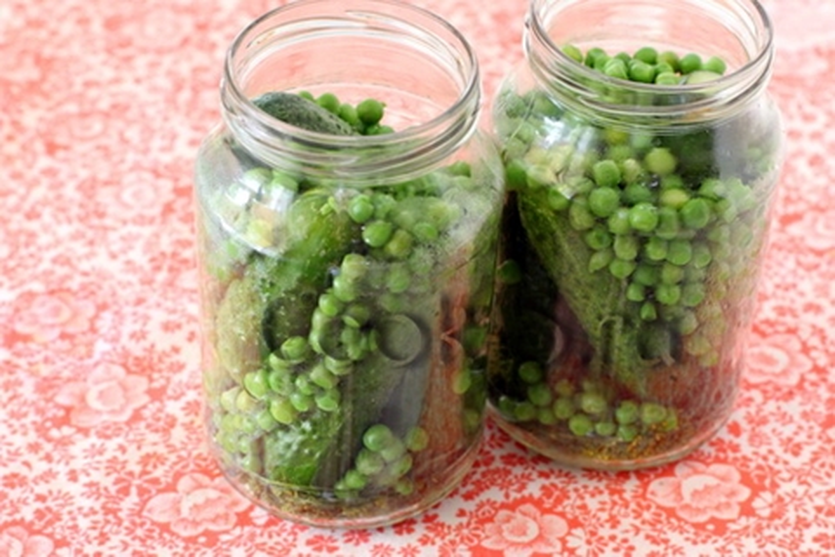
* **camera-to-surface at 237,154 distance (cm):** 69
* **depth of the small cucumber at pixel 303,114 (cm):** 68
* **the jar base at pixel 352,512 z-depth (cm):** 73
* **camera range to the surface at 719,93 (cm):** 68
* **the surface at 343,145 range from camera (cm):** 65
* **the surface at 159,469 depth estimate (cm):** 76
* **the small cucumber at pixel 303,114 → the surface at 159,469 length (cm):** 15
